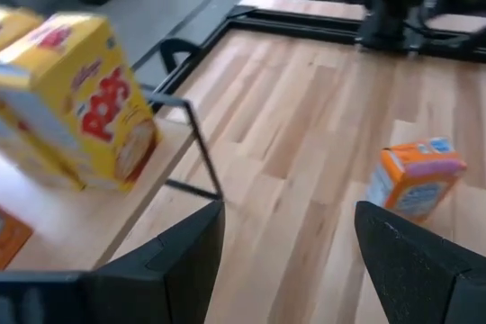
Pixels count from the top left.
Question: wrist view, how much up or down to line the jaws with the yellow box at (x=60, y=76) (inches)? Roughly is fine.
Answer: I'd say 2 in up.

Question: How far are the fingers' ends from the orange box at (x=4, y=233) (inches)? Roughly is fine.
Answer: My estimate: 9 in.

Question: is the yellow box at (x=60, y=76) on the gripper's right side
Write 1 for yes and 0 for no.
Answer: 0

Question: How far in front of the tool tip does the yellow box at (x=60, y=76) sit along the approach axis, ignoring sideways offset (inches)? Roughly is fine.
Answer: 3 in more.

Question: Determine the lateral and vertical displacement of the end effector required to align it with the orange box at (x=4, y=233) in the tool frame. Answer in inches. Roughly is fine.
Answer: You'd move 8 in left and 3 in down.

